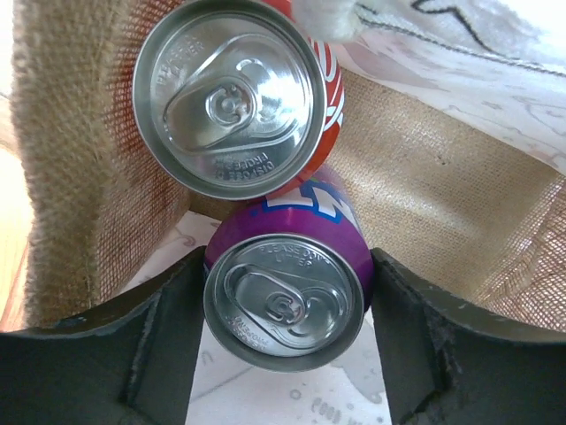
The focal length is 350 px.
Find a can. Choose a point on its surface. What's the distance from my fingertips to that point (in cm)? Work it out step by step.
Where the fingertips would meet: pixel (289, 257), depth ~ 14.9 cm
Can: pixel (289, 265), depth ~ 10.6 cm
Ahead = object depth - fingertip depth = 10.6 - 14.9 = -4.3 cm
Right of the fingertips ~ 0.0 cm
Down from the fingertips ~ -0.3 cm
Distance = sqrt(ahead**2 + right**2 + down**2) = sqrt((-4.3)**2 + 0.0**2 + (-0.3)**2) = 4.3 cm
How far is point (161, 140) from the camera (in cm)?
9.8
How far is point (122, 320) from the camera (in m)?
0.074
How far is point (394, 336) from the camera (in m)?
0.104
